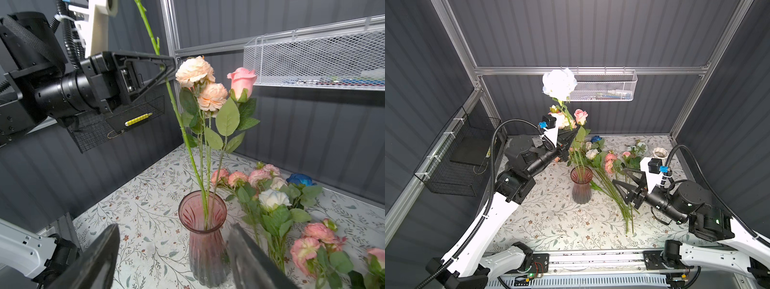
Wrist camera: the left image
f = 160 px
To bring the tool in line with the pink rose at pixel (242, 80), nudge it right.
To be level with the pink rose at pixel (242, 80), the gripper must still advance 249 millimetres.
